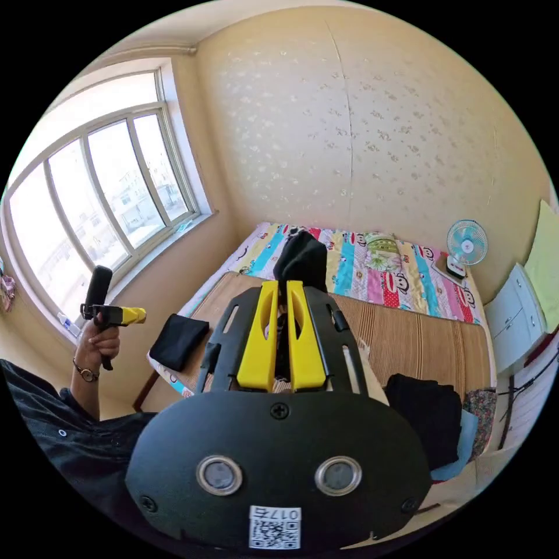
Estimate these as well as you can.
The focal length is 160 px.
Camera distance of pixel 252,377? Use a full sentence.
The scene depth at pixel 252,377 is 0.060 meters.
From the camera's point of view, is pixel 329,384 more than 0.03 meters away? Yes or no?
yes
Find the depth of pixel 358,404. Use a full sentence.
The range from the camera to pixel 358,404 is 0.044 meters.
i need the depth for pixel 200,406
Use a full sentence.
From the viewpoint of this photo, pixel 200,406 is 0.043 meters away.
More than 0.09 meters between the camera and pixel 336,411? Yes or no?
no
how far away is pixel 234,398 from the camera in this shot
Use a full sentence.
Pixel 234,398 lies at roughly 0.047 meters from the camera.
